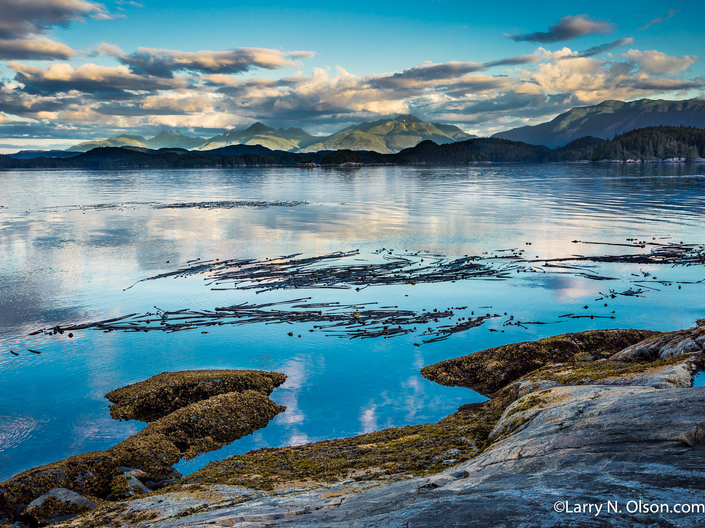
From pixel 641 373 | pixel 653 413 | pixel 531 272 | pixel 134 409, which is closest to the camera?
pixel 653 413

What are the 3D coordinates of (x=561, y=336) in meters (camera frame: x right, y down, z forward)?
(7.63, 2.64, 17.36)

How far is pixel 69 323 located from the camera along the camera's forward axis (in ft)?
65.5

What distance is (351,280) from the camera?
25.5m

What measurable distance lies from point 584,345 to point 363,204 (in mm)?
54953

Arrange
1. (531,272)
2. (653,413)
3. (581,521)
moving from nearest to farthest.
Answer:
(581,521)
(653,413)
(531,272)

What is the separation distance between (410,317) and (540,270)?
453 inches

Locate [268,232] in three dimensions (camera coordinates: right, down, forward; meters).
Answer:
(-7.52, -2.81, 42.21)

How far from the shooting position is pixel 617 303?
22.0 m

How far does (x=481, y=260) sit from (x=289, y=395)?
63.0 feet

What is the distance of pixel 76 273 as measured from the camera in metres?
27.9

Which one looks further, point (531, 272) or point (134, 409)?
point (531, 272)

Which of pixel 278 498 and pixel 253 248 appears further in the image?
pixel 253 248

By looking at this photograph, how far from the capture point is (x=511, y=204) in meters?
66.2

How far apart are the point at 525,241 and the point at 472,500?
33378 millimetres

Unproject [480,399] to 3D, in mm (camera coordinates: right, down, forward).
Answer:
(3944, 4202, 14611)

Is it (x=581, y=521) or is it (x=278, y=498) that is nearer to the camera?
(x=581, y=521)

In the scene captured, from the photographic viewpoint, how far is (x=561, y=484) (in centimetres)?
575

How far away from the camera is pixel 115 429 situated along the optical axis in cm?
1284

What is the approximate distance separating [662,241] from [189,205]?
57.7 metres

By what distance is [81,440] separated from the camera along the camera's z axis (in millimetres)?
12330

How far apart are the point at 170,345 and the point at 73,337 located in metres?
4.02

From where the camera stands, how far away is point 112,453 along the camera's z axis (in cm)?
1073
